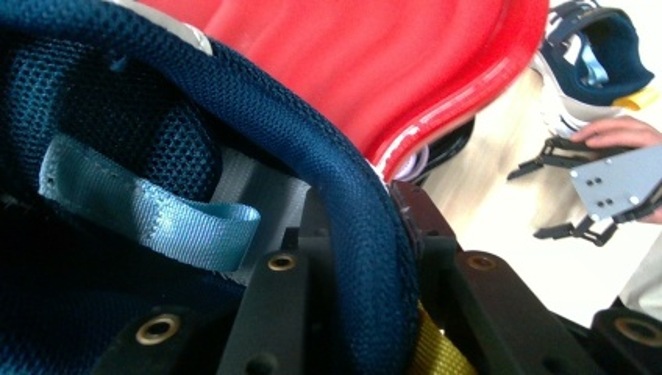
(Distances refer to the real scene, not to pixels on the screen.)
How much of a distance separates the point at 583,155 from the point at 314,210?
0.397 m

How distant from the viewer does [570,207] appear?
0.426 meters

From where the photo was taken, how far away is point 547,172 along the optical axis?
434mm

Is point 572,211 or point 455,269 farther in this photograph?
point 572,211

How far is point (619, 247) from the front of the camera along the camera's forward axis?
41.1 centimetres

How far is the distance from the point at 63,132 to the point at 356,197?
10.9cm

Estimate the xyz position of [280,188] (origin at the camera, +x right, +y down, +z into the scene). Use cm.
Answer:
(-2.0, 0.0, 13.3)

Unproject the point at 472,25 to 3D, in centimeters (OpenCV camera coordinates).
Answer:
(7.0, -8.1, 16.8)

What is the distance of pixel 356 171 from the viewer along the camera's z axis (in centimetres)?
8.4

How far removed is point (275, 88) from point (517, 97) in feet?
1.492

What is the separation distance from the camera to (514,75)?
157 mm

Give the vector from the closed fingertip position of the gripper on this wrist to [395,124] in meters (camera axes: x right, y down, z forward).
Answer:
(0.022, -0.039, 0.056)

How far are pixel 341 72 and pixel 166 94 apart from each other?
0.273ft

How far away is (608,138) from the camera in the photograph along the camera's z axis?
1.133 ft

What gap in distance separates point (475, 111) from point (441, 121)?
1.8cm

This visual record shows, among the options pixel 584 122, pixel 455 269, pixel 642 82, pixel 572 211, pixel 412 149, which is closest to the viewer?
pixel 455 269

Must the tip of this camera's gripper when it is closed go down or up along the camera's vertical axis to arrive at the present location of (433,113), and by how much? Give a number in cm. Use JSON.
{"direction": "up", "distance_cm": 4.3}

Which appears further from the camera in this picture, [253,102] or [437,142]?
[437,142]

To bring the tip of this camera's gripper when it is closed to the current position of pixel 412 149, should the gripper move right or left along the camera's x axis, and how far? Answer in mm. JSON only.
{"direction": "right", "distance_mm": 30}

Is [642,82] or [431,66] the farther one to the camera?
[642,82]

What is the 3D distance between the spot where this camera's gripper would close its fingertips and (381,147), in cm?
6.3

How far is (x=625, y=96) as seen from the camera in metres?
0.338

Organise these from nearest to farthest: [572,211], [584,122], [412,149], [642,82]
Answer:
1. [412,149]
2. [642,82]
3. [584,122]
4. [572,211]

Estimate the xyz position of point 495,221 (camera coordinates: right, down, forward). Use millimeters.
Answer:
(216, 44, 445)

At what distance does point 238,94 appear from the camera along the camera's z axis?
0.266 ft

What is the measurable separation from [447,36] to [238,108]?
5.14 inches

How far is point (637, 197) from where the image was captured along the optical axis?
0.294 meters
